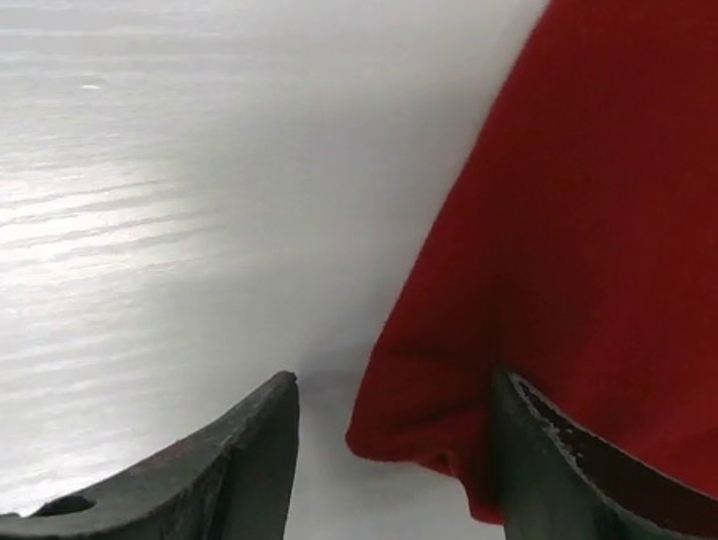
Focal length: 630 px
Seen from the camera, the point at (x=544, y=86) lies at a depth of 0.142 meters.
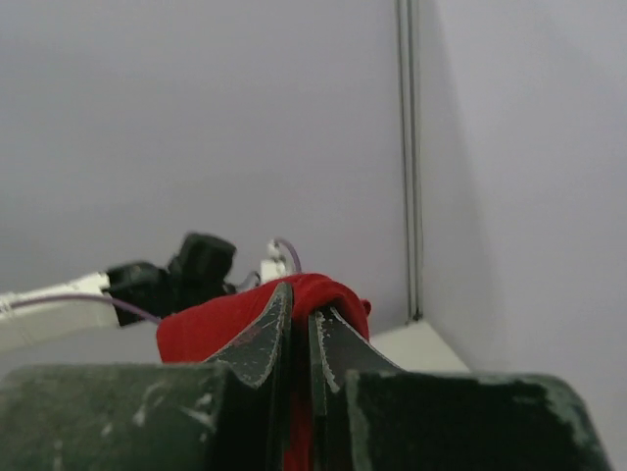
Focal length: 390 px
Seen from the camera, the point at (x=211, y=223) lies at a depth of 0.767 meters.
